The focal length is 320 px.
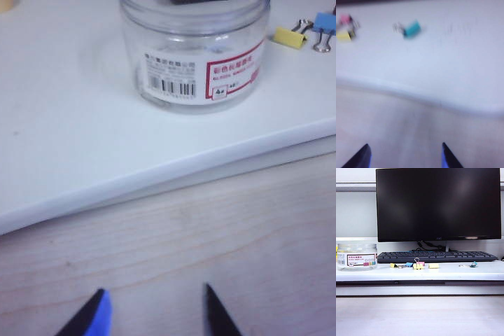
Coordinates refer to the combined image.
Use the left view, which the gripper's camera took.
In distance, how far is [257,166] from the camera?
246 mm

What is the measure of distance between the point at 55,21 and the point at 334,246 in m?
0.315

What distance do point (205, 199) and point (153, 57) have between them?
10.9 cm

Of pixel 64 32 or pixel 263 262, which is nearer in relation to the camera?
pixel 263 262

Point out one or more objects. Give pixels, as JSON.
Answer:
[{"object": "round transparent plastic box", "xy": [195, 52]}]

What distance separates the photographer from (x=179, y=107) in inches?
8.70

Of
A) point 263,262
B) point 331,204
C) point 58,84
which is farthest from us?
point 58,84

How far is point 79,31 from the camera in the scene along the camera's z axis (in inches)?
11.95

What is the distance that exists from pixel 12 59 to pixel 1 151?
108 millimetres

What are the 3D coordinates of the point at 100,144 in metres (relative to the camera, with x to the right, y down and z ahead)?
(-0.044, -0.015, 0.210)

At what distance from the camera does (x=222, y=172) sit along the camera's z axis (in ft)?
0.780

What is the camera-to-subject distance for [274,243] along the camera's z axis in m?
0.215

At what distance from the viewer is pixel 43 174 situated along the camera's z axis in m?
0.197

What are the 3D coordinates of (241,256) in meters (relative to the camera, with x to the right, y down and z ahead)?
(0.049, 0.059, 0.211)

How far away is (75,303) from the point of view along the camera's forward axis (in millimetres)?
200

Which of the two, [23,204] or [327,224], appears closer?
[23,204]

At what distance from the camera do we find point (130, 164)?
0.198m
